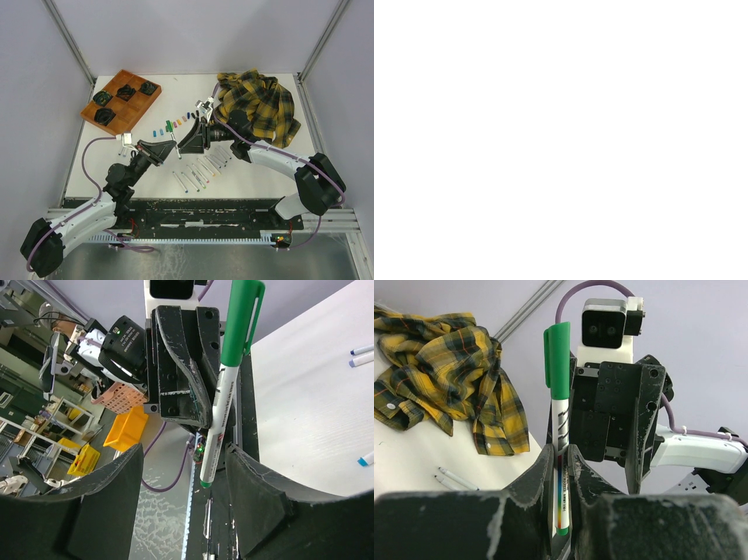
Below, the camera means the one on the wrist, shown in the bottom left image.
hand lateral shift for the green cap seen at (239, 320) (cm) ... right by 2.5
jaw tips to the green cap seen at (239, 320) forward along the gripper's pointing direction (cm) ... 1.5
